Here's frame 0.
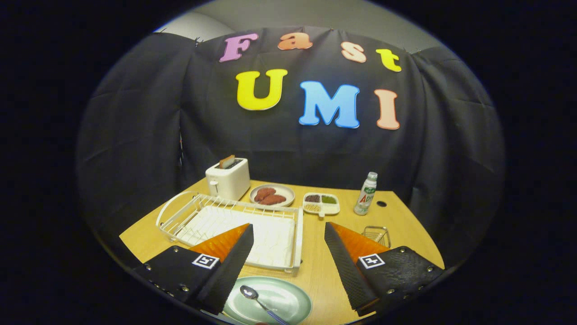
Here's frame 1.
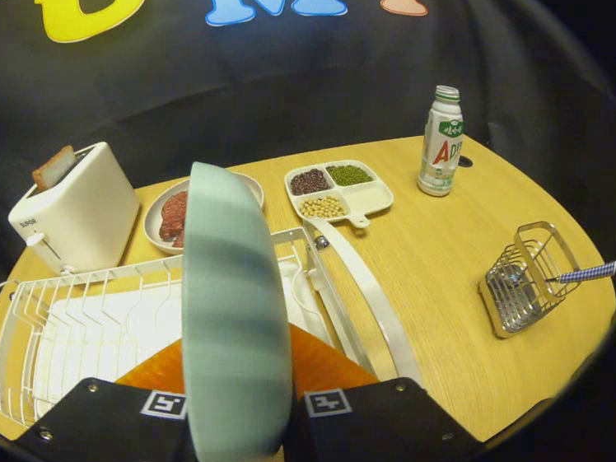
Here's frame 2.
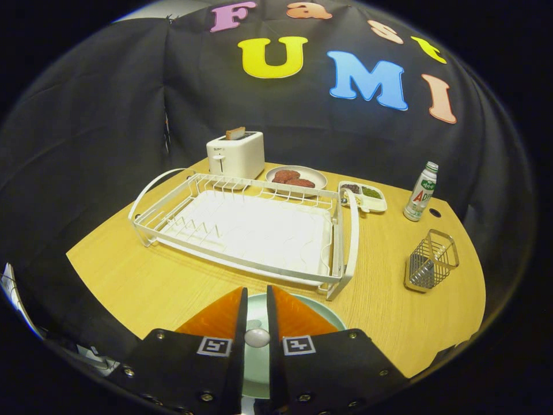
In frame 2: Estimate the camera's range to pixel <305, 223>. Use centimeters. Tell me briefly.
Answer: Along the camera's viewing axis, pixel <305, 223> is 43.5 cm out.
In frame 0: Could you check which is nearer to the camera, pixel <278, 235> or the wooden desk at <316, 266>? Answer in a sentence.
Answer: Of pixel <278, 235> and the wooden desk at <316, 266>, the shallower in depth is the wooden desk at <316, 266>.
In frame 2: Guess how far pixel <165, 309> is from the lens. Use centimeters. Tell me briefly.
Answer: The camera is separated from pixel <165, 309> by 22.2 cm.
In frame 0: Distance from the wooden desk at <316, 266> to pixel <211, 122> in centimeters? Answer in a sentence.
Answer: The straight-line distance between pixel <211, 122> and the wooden desk at <316, 266> is 102.8 cm.
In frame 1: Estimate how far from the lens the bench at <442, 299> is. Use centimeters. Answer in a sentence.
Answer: Looking through the camera, the bench at <442, 299> is about 26.9 cm away.
